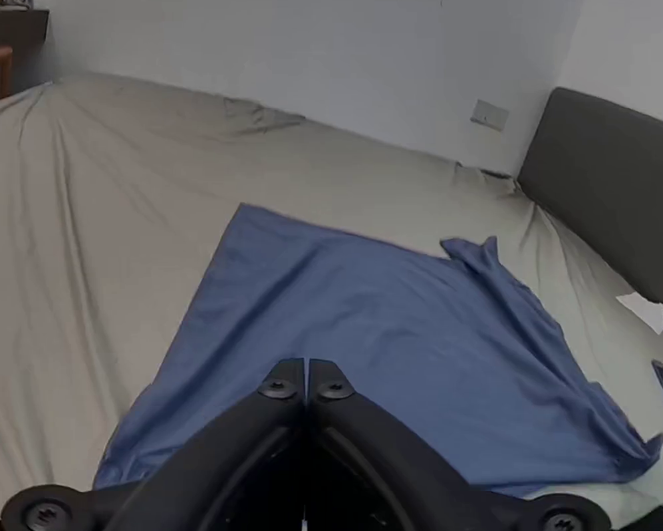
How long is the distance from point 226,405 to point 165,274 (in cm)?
21.4

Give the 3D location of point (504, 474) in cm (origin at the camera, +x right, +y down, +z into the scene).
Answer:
(18.7, 23.5, 35.4)

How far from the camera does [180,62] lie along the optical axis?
126.3 cm

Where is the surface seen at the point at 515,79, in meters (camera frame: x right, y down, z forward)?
(0.827, -0.777, 1.397)

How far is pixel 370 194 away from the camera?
949 millimetres

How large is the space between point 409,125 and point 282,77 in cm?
56.6

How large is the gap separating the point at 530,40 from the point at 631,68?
0.479 meters

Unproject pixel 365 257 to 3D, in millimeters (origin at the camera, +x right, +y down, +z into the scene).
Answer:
(60, -14, 673)

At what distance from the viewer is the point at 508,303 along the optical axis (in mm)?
636

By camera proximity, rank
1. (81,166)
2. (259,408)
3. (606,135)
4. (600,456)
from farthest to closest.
1. (606,135)
2. (81,166)
3. (600,456)
4. (259,408)

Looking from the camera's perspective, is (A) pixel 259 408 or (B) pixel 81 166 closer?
(A) pixel 259 408

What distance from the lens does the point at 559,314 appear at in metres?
0.694

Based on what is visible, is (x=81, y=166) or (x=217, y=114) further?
(x=217, y=114)

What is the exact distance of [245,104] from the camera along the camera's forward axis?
1346 millimetres

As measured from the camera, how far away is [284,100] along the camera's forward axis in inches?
54.93

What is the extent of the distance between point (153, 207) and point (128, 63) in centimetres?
109.7

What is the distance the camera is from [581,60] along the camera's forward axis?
1252mm

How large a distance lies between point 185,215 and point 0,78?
1.101 metres

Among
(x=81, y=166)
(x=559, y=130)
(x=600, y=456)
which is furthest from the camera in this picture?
(x=559, y=130)

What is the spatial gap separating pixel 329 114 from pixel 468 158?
66.2 centimetres

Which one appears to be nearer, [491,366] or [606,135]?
[491,366]

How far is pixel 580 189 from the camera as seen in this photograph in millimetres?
1209

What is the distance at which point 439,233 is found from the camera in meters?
0.869
